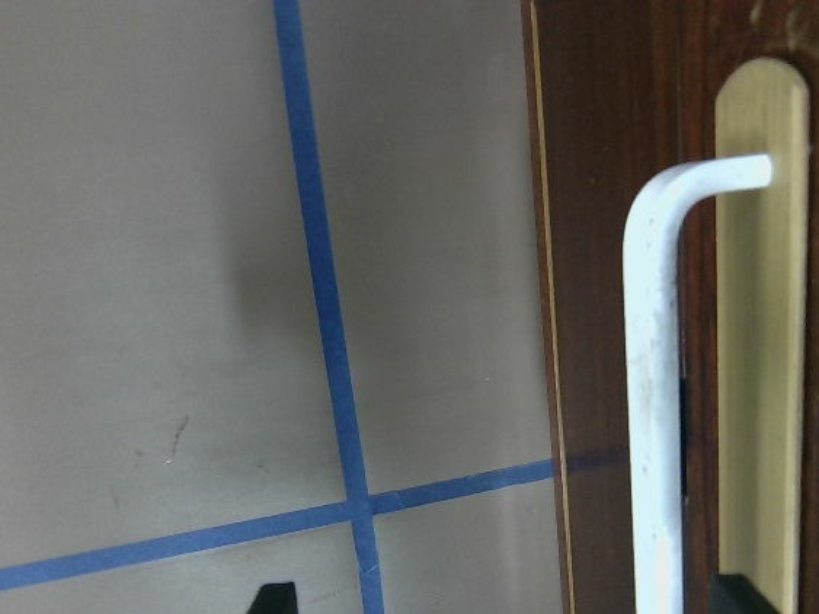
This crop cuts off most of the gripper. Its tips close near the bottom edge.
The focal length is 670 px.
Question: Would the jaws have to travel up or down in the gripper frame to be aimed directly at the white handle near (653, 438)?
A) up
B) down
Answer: A

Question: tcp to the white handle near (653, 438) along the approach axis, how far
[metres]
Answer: 0.010m

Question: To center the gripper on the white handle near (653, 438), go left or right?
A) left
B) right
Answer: B

